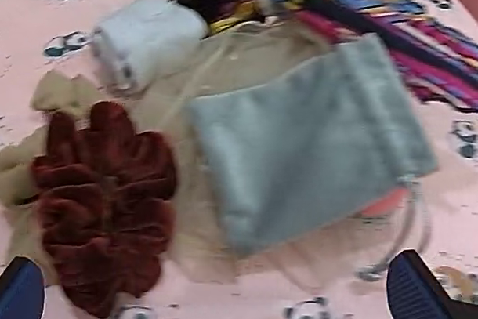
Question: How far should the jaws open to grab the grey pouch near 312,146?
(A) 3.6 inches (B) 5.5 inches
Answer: A

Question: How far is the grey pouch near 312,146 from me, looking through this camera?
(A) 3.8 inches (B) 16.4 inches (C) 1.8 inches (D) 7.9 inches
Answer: D

